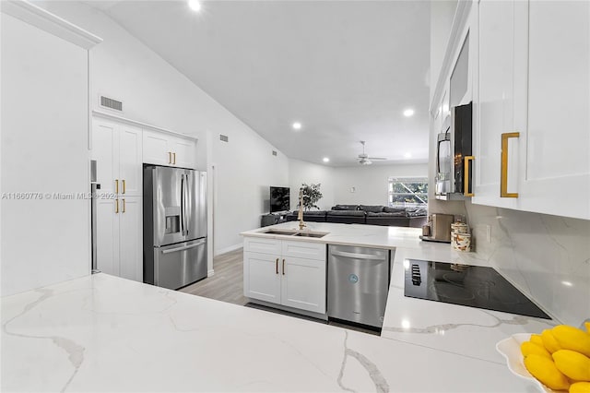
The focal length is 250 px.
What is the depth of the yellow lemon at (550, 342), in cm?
48.2
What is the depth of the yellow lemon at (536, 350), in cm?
49.8
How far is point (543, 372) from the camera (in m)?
0.457
